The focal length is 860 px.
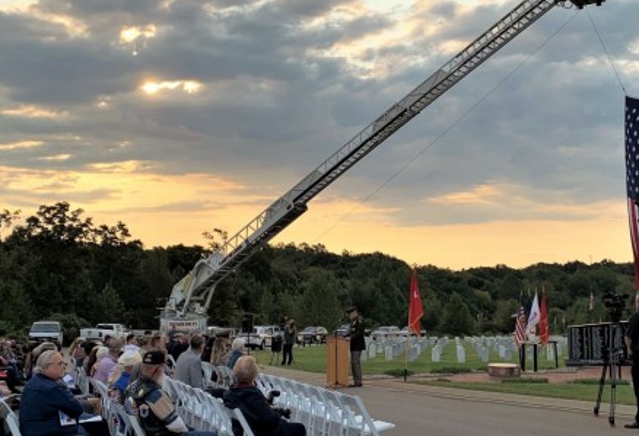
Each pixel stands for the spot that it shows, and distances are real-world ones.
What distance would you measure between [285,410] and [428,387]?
11.0m

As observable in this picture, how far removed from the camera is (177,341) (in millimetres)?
20592

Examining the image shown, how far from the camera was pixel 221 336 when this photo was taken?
17034 millimetres

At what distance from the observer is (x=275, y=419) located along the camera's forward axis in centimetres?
846

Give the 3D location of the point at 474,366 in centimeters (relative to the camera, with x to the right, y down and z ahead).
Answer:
(535, 512, 2933)

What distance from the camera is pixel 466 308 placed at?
244 feet

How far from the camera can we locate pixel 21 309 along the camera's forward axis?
65.6 metres

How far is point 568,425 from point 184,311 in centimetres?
3436

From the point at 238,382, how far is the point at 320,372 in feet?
61.1

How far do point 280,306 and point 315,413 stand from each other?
6864 cm

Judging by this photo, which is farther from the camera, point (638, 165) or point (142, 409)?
point (638, 165)

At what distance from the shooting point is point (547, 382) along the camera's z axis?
20906 mm

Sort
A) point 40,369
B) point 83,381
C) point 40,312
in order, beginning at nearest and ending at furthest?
point 40,369, point 83,381, point 40,312

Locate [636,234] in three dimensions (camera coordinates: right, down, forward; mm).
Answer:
(7114, 363, 19172)

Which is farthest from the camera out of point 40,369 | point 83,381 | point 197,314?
point 197,314

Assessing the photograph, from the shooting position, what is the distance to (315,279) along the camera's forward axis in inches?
2661

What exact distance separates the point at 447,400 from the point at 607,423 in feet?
15.1

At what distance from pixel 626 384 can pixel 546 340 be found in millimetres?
14739

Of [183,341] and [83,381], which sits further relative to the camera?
[183,341]

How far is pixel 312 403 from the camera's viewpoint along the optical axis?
10.1m

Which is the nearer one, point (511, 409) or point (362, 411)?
point (362, 411)

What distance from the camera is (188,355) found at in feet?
40.7

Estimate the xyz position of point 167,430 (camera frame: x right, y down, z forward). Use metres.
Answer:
(-1.41, 1.97, 7.87)
